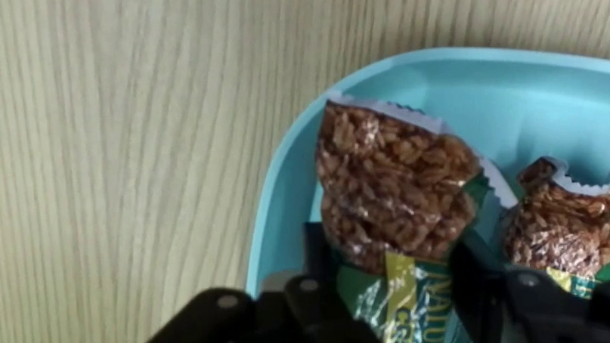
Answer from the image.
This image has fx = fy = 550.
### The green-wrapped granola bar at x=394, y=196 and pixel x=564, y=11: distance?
10.0 centimetres

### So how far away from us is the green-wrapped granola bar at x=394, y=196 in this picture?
14.1 centimetres

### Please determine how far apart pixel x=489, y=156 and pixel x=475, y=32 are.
4.5 centimetres

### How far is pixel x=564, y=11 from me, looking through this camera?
19.0 centimetres

